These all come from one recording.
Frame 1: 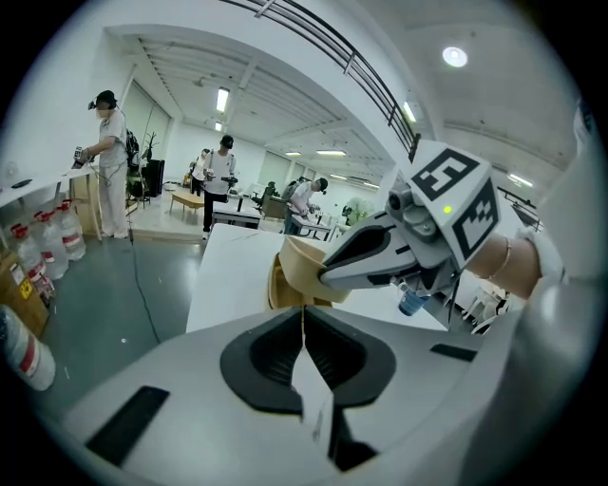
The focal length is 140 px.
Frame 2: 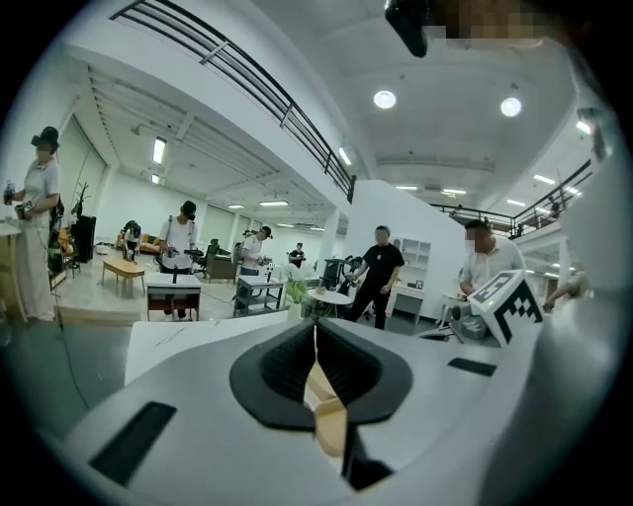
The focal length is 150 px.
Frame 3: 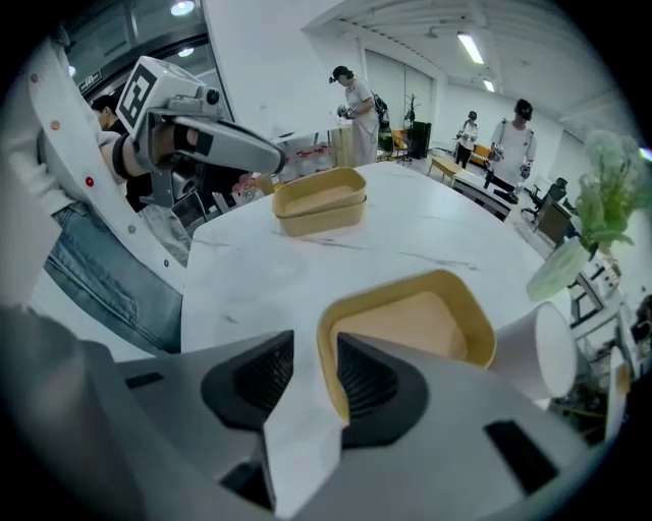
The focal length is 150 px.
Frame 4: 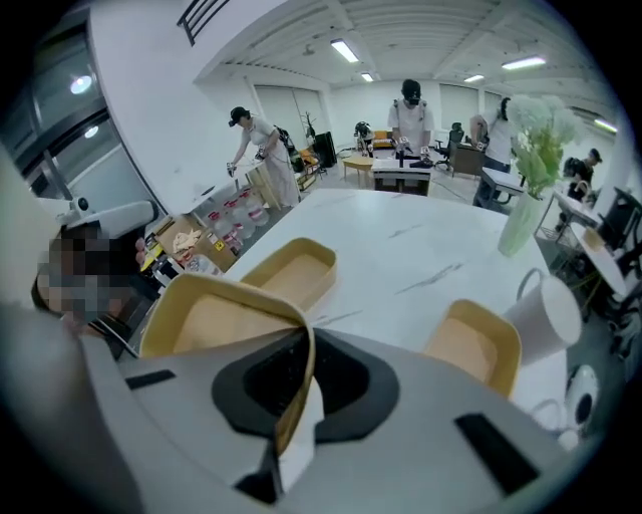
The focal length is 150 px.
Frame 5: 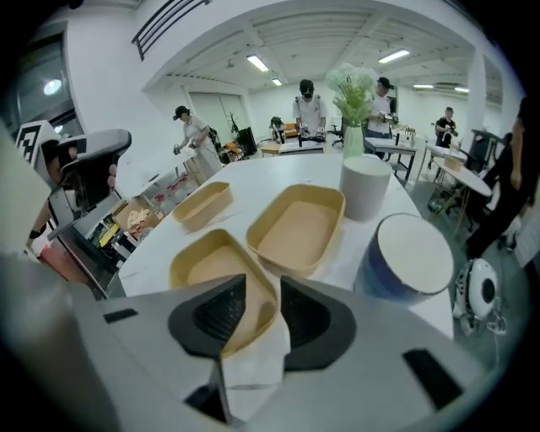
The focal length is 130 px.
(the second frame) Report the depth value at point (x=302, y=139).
99 inches.

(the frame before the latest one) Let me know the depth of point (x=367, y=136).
106 inches.

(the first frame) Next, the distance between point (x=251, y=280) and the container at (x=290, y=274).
7 inches.

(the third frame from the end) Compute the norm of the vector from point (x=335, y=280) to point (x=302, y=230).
4 inches.

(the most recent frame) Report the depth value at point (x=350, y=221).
8 inches.

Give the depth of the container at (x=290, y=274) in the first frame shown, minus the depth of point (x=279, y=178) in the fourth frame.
-72 inches.

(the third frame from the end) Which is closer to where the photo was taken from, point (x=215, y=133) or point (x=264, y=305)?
Point (x=215, y=133).

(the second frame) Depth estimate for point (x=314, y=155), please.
114 inches.

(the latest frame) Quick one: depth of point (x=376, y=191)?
5 inches.

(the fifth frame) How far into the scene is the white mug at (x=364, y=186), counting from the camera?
6 inches.

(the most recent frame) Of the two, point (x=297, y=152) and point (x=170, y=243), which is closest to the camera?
Point (x=170, y=243).

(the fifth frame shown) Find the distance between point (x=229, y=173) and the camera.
21 inches.

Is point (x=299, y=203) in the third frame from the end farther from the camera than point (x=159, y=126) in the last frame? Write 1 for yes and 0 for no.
0

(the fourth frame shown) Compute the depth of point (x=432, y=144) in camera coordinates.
140 inches.

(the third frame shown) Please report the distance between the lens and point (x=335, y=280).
8 inches.

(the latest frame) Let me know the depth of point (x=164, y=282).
8 inches.

